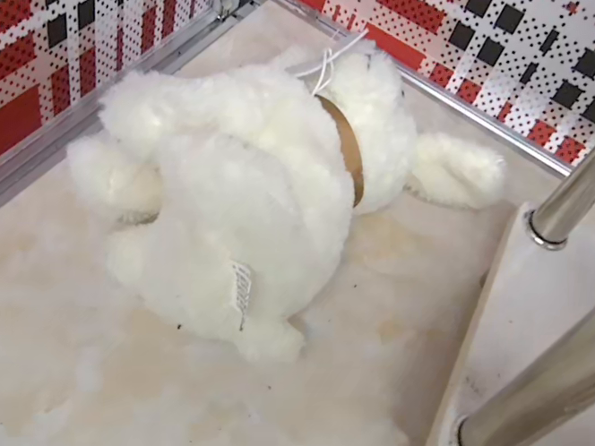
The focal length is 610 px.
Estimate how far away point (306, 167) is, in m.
0.33
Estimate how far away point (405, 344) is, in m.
0.40
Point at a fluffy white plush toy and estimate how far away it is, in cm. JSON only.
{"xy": [236, 167], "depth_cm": 29.2}
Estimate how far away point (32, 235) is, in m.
0.38
